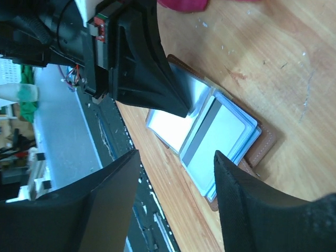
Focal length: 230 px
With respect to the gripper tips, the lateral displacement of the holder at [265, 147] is 8.0 centimetres to the right.
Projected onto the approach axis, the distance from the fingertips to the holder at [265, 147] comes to 3.5 centimetres.
